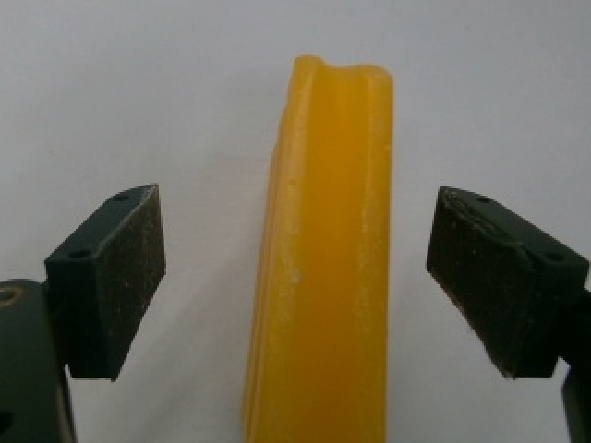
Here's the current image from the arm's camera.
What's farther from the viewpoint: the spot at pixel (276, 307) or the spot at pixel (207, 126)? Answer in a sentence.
The spot at pixel (207, 126) is the farther one.
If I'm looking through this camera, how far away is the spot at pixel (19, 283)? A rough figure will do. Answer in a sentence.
It's roughly 72 mm from the lens.
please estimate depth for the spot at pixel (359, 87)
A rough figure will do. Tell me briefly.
112 mm or so.
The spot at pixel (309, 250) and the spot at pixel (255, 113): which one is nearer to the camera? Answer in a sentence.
The spot at pixel (309, 250) is nearer.
